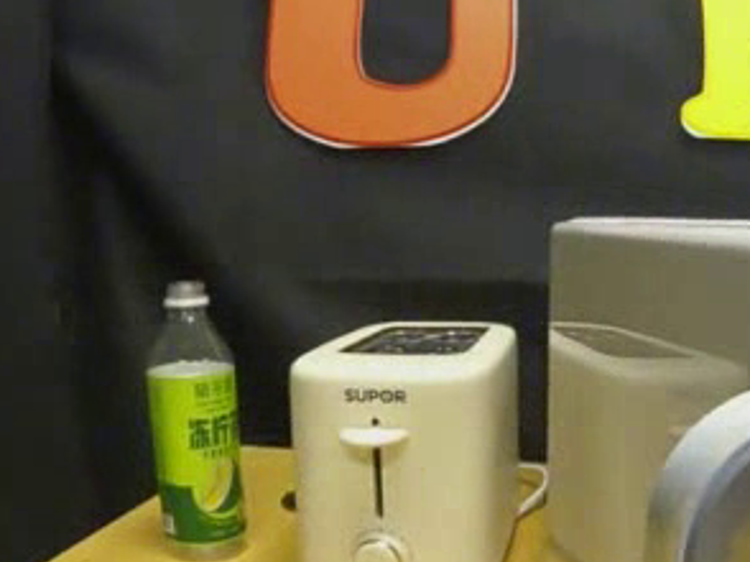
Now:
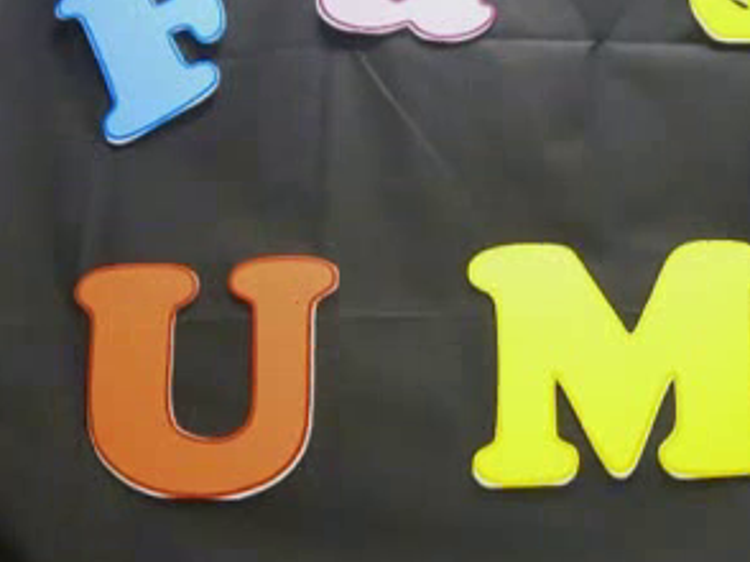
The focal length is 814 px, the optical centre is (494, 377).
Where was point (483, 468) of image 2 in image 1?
[691, 118]
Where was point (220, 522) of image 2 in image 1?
[403, 177]
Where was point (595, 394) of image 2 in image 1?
out of view
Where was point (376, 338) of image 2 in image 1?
out of view
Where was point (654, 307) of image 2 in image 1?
out of view
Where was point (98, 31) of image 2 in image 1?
out of view
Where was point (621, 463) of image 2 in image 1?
out of view
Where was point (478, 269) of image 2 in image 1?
out of view
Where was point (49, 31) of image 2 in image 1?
out of view
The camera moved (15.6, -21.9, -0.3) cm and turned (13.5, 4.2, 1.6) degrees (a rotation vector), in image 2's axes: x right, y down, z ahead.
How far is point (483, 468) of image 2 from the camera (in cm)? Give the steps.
Same point in image 1: (691, 118)
Lens distortion: too large to triangulate
Depth ≈ 90.6 cm
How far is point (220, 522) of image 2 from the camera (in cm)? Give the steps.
Same point in image 1: (403, 177)
Lens distortion: too large to triangulate
Depth ≈ 88.9 cm
